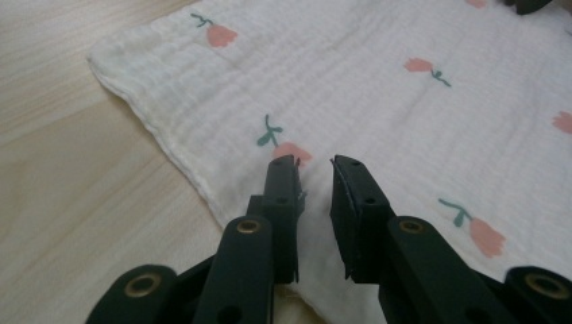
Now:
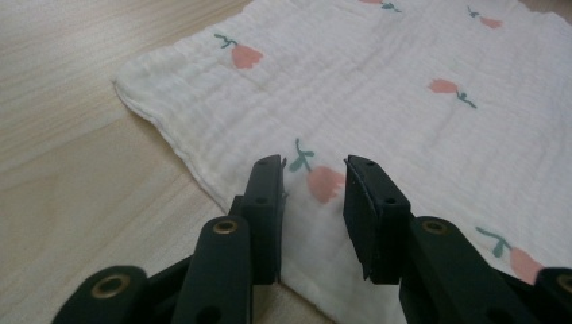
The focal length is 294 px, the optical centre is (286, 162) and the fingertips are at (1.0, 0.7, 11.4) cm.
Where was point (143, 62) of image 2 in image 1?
[117, 40]
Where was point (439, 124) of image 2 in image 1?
[410, 102]
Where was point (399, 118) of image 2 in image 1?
[371, 95]
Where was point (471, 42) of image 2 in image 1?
[452, 21]
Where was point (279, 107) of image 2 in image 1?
[252, 84]
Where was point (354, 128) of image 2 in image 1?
[324, 106]
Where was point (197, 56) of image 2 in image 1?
[173, 34]
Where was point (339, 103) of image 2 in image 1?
[311, 81]
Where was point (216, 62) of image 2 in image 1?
[191, 41]
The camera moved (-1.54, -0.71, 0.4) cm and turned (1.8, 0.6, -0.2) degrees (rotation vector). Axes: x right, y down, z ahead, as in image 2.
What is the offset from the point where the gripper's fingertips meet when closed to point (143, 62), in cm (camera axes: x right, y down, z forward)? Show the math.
Same point in image 1: (117, 40)
Lens distortion: small
Corrected for the turn = (117, 40) rotated by (-1.8, -0.6, 0.2) degrees = (115, 49)
Shift in x = 115 - 143 = -28 px
Pixels from centre = 115 - 286 = -171 px
Depth = (focal length * move right - pixels from centre * move ahead) / shift = (294 * (-1.54) - (-171) * 0.4) / (-28) = (-452.76 - (-68.4)) / (-28) = -384.36 / (-28) = 13.7 cm
Right of the camera = (x - centre x) * depth / focal length = (143 - 286) * 13.7 / 294 = -6.7 cm
Down from the camera = (y - centre y) * depth / focal length = (62 - 162) * 13.7 / 294 = -4.7 cm
Offset = (right, down, depth) - fingertips = (-6.7, -4.7, 13.7) - (1.0, 0.7, 11.4) = (-7.7, -5.4, 2.3) cm
Would the fingertips close on that exact spot? no
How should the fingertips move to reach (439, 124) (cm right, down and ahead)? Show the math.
Same point in image 1: (410, 102)
Lens distortion: small
Corrected for the turn = (410, 102) rotated by (-1.8, -0.6, 0.2) degrees = (406, 112)
Shift in x = 406 - 439 = -33 px
Pixels from centre = 406 - 286 = 120 px
Depth = (focal length * move right - pixels from centre * move ahead) / shift = (294 * (-1.54) - 120 * 0.4) / (-33) = (-452.76 - 48) / (-33) = -500.76 / (-33) = 15.2 cm
Right of the camera = (x - centre x) * depth / focal length = (439 - 286) * 15.2 / 294 = 7.9 cm
Down from the camera = (y - centre y) * depth / focal length = (124 - 162) * 15.2 / 294 = -2.0 cm
Offset = (right, down, depth) - fingertips = (7.9, -2.0, 15.2) - (1.0, 0.7, 11.4) = (6.9, -2.7, 3.8) cm
Would the fingertips close on that exact spot? no
